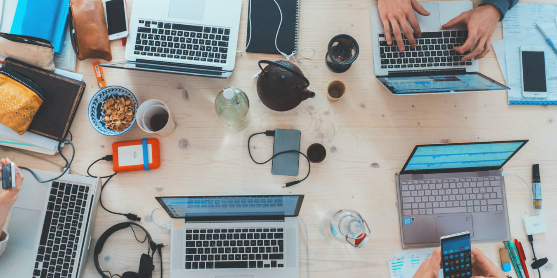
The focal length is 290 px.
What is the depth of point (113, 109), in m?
0.963
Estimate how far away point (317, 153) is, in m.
1.027
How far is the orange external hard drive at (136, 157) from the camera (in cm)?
99.9
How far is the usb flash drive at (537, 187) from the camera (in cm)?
102.6
